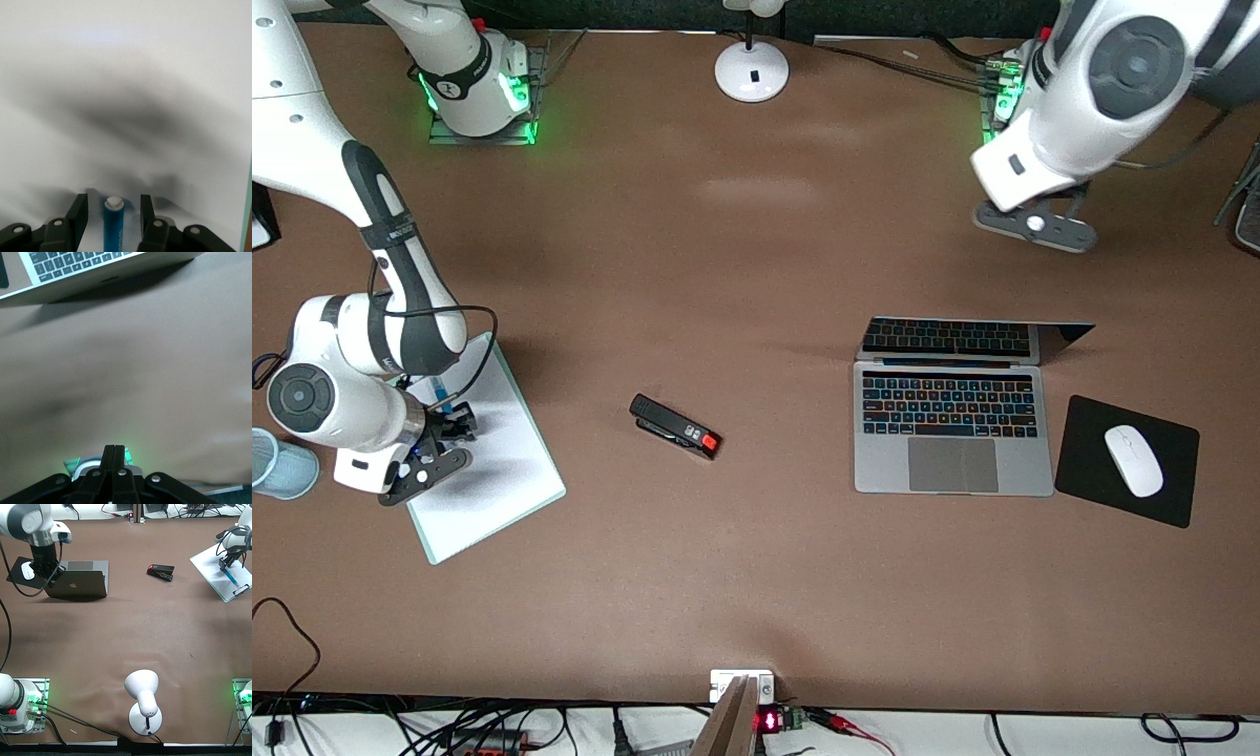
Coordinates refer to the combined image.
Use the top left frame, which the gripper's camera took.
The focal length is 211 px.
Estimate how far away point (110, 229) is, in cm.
16.1
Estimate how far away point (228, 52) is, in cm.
14.4
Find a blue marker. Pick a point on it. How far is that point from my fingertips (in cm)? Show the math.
Where the fingertips would meet: at (115, 207), depth ≈ 16.4 cm
Blue marker: at (114, 230), depth ≈ 16.1 cm
Forward = object depth - fingertip depth = 16.1 - 16.4 = -0.3 cm
Right of the fingertips ≈ 0.0 cm
Down from the fingertips ≈ 1.7 cm
Total distance = √(forward² + right² + down²) = √((-0.3)² + 0.0² + 1.7²) = 1.7 cm
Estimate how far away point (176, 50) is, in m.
0.15
